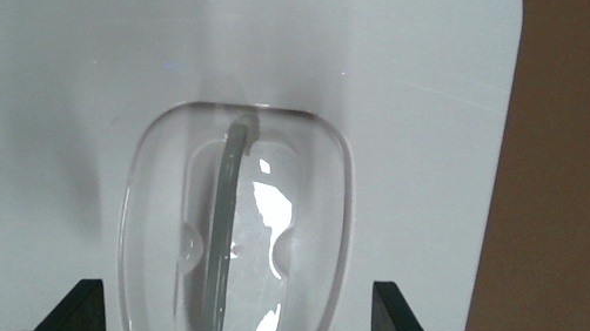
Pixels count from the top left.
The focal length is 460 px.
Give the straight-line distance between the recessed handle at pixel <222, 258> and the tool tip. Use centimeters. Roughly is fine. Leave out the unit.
3
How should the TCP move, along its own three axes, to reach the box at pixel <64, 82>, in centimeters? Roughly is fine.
left: 7 / up: 8 / forward: 2
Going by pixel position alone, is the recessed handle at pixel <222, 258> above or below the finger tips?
above
